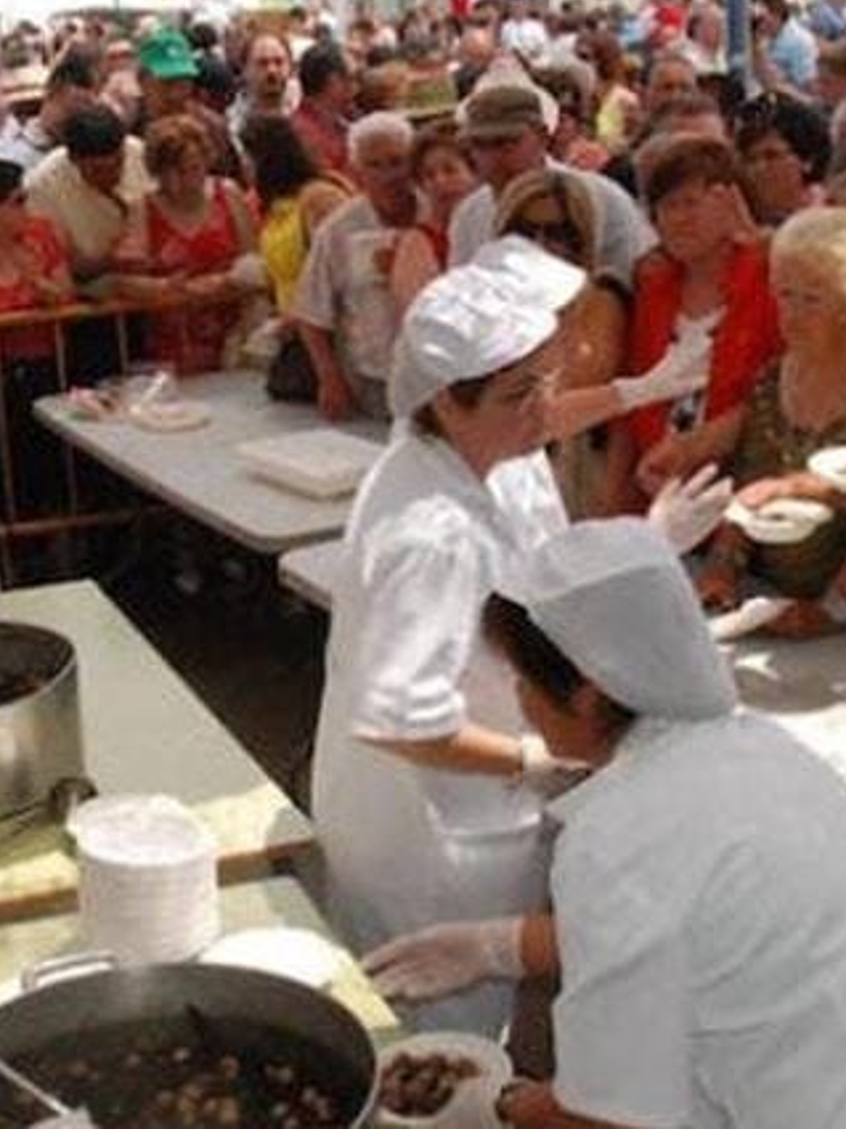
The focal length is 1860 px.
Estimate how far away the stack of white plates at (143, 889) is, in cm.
258.4
